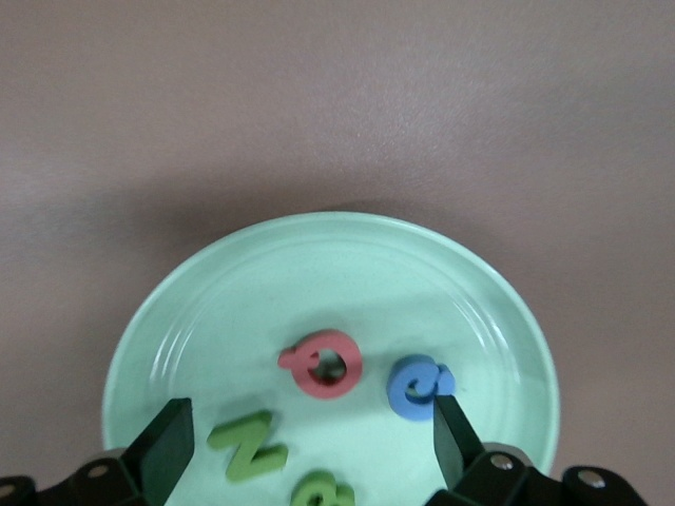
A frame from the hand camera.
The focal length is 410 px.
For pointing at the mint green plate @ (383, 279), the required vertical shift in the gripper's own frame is up.
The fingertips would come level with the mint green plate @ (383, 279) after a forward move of 25 mm.
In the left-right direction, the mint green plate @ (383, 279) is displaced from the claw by 30 mm right.
